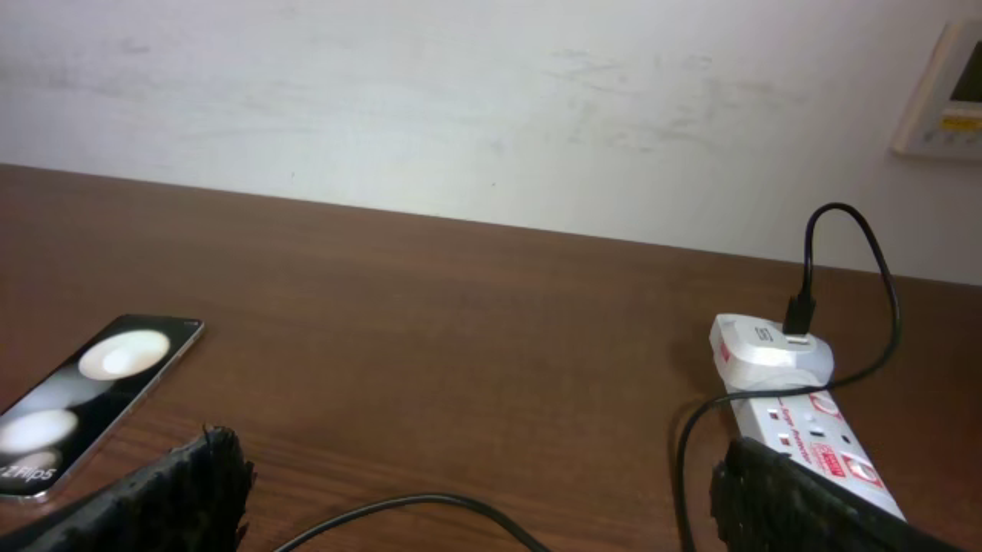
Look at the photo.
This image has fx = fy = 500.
How much reach is still needed along the approach axis to get level with the phone? Use mm. Use a full sentence.
Answer: The axial distance from the jaws to the phone is 168 millimetres.
To get my fingers lined up with the phone, which way and how far do I move sideways? Use mm. Use a full sentence.
Answer: With respect to the gripper tips, the lateral displacement of the phone is 270 millimetres to the left.
